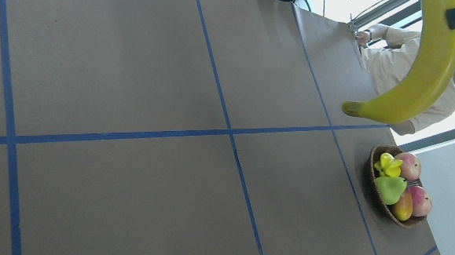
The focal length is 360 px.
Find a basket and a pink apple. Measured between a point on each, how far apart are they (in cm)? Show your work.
Basket: pixel (379, 149), depth ≈ 107.7 cm
Pink apple: pixel (421, 200), depth ≈ 101.5 cm
Offset in the image plane ≈ 16.1 cm
Depth offset = 107.7 - 101.5 = 6.2 cm
Straight-line distance = √(offset in the image plane² + depth offset²) = √(16.1² + 6.2²) = 17.3 cm
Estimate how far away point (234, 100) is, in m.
0.772
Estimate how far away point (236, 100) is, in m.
0.774
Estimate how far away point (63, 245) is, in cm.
44.4
